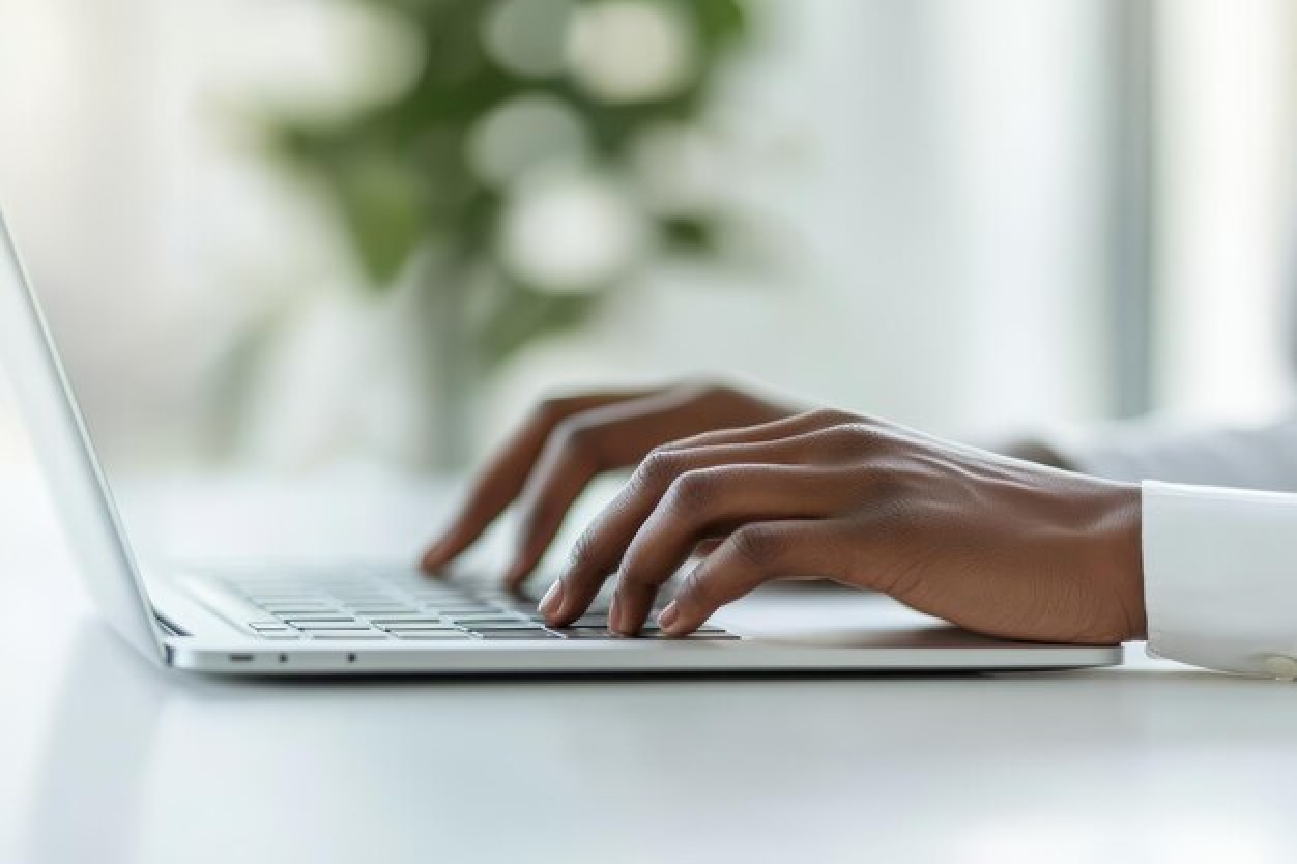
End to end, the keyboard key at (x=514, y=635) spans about 1.7 centimeters.
